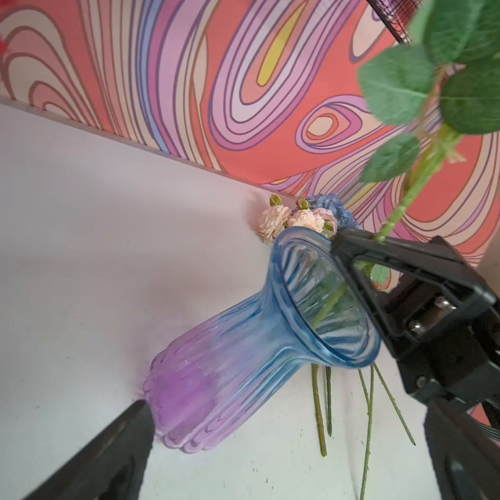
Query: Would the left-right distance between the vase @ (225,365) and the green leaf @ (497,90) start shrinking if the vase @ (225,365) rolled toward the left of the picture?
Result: no
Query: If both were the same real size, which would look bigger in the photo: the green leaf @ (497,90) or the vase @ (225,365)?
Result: the green leaf
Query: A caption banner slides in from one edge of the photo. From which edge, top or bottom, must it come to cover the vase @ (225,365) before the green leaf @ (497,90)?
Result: bottom
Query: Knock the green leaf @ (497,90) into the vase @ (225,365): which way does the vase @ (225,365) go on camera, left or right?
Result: left
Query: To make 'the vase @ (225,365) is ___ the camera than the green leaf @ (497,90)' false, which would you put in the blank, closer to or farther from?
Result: closer to
